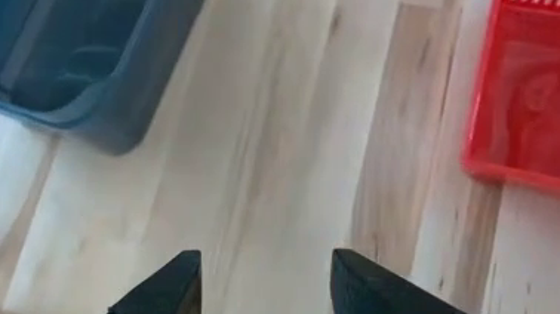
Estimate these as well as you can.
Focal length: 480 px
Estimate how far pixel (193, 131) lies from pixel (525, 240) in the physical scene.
9.1 inches
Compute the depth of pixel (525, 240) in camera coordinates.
12.2 inches
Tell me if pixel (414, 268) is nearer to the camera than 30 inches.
yes
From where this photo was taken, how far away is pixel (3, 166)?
13.9 inches
